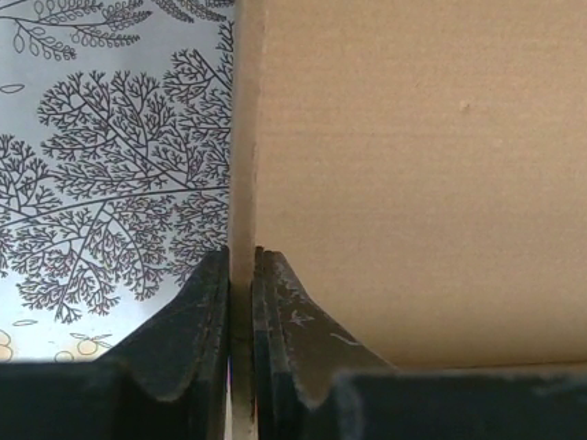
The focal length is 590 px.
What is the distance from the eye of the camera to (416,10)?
0.16 meters

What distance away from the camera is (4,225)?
6.94 inches

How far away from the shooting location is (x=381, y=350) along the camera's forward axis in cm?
20.8

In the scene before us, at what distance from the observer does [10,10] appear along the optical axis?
0.15 metres

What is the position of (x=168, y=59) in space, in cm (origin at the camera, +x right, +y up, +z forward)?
(-3.7, 4.7, 16.7)

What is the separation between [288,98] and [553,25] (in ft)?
0.26

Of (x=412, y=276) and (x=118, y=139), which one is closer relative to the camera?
(x=118, y=139)

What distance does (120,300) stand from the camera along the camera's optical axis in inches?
7.83

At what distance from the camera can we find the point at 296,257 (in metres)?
0.19

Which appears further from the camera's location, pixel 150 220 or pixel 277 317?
pixel 150 220

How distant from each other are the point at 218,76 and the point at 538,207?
11.1cm

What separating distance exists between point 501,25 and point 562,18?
0.062 ft

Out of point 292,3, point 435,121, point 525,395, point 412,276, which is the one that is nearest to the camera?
point 525,395

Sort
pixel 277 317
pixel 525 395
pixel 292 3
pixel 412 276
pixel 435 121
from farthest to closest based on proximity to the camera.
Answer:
1. pixel 412 276
2. pixel 435 121
3. pixel 292 3
4. pixel 277 317
5. pixel 525 395

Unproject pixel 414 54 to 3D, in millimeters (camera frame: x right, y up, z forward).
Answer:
(34, 47, 168)

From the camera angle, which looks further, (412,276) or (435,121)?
(412,276)

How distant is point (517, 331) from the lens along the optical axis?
21.5 centimetres

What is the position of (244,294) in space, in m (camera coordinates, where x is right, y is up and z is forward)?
(-0.010, -0.014, 0.116)

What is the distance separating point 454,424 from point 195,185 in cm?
16.2

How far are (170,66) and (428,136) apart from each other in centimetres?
7.9

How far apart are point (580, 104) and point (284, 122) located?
9.3 cm

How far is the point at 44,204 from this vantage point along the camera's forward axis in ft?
0.58

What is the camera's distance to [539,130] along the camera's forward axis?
185 mm
